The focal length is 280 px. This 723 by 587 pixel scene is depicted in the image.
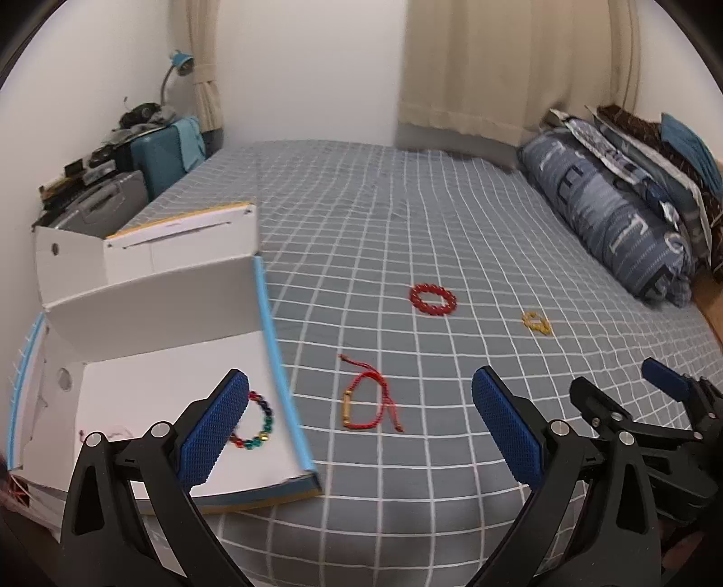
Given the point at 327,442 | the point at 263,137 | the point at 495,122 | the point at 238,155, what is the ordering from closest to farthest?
the point at 327,442 → the point at 495,122 → the point at 238,155 → the point at 263,137

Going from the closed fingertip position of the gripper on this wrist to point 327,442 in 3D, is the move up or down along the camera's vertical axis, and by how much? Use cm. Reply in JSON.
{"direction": "down", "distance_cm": 11.6}

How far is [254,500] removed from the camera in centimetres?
15.4

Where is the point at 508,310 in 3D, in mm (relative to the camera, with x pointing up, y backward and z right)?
(-24, -424, 254)

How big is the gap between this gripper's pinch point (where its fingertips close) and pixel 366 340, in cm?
23.3

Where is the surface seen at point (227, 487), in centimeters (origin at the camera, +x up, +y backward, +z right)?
(-18.9, -20.2, -13.0)

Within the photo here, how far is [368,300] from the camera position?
426mm

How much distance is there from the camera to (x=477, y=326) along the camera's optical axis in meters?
0.39

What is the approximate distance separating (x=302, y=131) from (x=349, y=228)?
79.6 centimetres

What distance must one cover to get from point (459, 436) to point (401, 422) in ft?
0.22

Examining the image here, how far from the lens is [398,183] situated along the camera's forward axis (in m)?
0.88

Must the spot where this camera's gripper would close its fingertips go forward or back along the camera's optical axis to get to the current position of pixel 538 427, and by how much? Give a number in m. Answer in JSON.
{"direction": "back", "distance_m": 0.064}

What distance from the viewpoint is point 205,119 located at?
914 mm

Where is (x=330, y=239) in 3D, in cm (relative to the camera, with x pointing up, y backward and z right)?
(12.1, -57.8, -6.1)

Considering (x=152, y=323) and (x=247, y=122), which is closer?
(x=152, y=323)

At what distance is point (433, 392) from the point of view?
0.30 metres

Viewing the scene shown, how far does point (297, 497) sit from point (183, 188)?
101.1 cm

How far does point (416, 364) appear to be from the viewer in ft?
1.10

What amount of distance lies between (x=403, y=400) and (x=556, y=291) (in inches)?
16.76

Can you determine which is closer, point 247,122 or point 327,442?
point 327,442

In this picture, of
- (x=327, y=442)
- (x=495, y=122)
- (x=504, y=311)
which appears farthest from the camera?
(x=495, y=122)

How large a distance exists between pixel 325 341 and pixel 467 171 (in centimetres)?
96.3

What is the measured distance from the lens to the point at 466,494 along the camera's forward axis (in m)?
0.21

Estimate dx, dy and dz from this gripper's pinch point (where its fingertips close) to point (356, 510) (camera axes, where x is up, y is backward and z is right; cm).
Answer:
(-16.3, -6.9, -0.2)

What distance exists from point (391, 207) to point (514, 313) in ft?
1.49

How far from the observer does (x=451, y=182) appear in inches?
35.95

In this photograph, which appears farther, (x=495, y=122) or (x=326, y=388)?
(x=495, y=122)
